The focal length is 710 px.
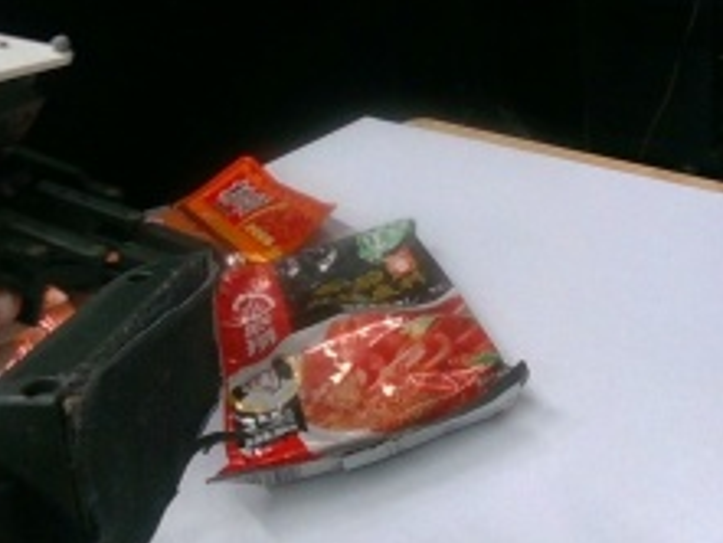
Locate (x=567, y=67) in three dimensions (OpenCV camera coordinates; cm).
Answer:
(47.0, -46.5, 157.2)

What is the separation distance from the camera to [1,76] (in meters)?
0.283

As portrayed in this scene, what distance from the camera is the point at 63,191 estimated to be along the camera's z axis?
326 mm

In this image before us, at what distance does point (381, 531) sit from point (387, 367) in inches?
3.05

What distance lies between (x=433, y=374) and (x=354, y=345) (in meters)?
0.051

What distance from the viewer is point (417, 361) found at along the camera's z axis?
351mm

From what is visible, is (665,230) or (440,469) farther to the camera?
(665,230)

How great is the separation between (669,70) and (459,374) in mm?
1468

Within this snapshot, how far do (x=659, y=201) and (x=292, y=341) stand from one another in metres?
0.288

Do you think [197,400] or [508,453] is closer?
[197,400]

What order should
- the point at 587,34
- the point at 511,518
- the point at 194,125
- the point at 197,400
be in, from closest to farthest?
the point at 197,400, the point at 511,518, the point at 194,125, the point at 587,34

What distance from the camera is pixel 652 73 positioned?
5.148 ft

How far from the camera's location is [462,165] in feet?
2.043

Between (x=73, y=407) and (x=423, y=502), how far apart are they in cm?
27.7

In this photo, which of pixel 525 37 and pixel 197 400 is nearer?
pixel 197 400

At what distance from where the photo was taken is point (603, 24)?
1.521 metres

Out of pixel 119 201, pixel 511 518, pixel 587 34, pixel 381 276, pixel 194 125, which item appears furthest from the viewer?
pixel 587 34

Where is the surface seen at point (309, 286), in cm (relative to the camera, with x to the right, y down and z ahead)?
(-3.2, 0.9, 46.3)

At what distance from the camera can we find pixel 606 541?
0.281m

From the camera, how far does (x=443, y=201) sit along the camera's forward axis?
570 millimetres

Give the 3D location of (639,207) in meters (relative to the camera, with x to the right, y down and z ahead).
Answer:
(0.201, -0.046, 0.496)

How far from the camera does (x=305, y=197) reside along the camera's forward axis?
599 millimetres

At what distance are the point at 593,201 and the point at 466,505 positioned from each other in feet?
0.939
